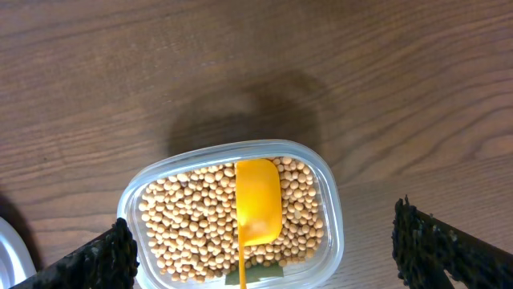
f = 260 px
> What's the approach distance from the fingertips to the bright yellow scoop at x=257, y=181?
Approx. 9.1 centimetres.
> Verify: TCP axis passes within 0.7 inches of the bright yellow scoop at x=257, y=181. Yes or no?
No.
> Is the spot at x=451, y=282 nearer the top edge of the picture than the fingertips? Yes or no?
No.
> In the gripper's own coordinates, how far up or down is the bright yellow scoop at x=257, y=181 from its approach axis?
Down: 3.3 centimetres.
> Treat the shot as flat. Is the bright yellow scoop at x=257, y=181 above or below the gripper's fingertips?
Above.
